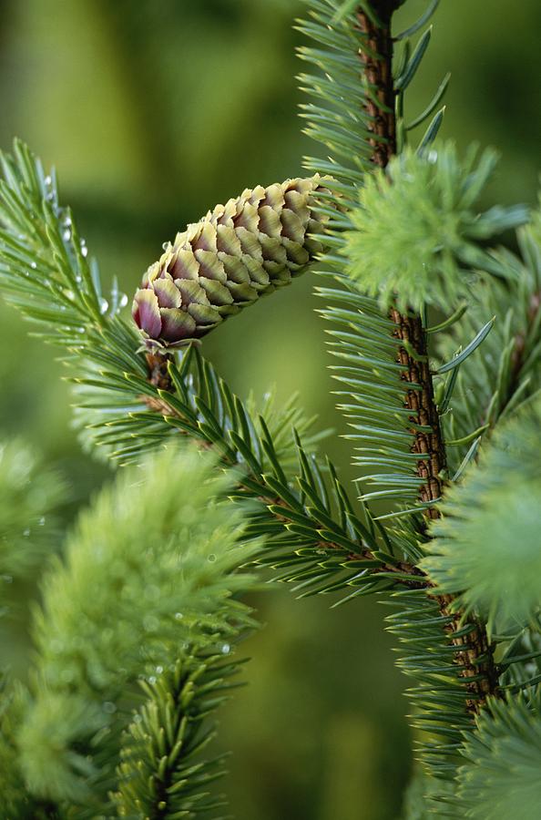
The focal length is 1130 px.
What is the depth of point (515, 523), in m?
0.184
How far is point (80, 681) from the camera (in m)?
0.203
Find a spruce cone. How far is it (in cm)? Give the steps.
Location: (229, 261)
Edges: (139, 328), (321, 189)
Apparent span = √((321 - 139)² + (328 - 189)²) = 229 px
Real span ≈ 5.2 cm
Distance from the camera = focal length · real span / apparent span = 1130 · 5.2 / 229 = 25.7 cm
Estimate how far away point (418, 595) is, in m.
0.262
